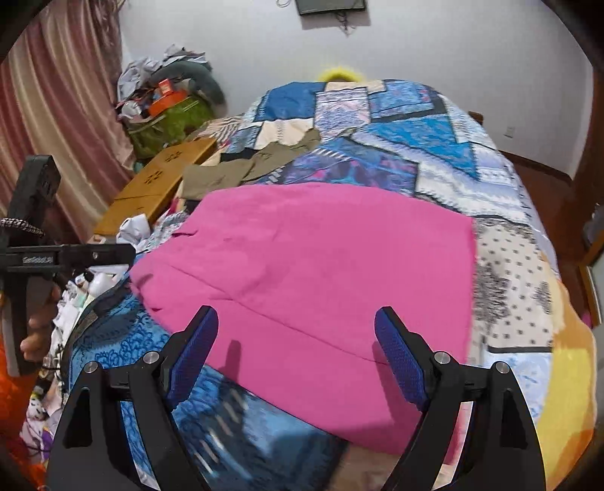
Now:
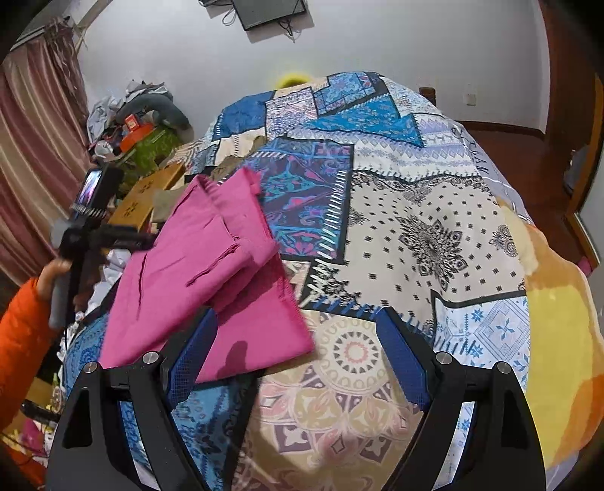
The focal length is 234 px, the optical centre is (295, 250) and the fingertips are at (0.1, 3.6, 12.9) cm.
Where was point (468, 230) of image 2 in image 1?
[515, 280]
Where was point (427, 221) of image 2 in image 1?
[479, 262]
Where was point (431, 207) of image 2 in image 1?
[485, 248]
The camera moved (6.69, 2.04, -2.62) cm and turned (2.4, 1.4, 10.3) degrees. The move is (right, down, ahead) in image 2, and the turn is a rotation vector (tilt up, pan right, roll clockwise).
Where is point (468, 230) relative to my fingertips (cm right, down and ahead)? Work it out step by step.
Same point in image 1: (515, 280)
Lens distortion: too large to triangulate
Depth by eye ≈ 22.3 cm
Right of the camera ≈ 20.8 cm
Down from the camera ≈ -2.4 cm
From the fingertips = (right, down, depth) − fingertips = (20.8, -2.4, 22.3) − (0.1, 3.6, 12.9) = (20.7, -6.0, 9.4) cm
Is that point where the fingertips would close? no
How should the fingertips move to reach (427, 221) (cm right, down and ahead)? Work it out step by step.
Same point in image 1: (479, 262)
Lens distortion: too large to triangulate
Depth by eye ≈ 27.9 cm
Right of the camera ≈ 17.9 cm
Down from the camera ≈ -3.9 cm
From the fingertips = (right, down, depth) − fingertips = (17.9, -3.9, 27.9) − (0.1, 3.6, 12.9) = (17.8, -7.5, 15.0) cm
Is that point where the fingertips would close? no
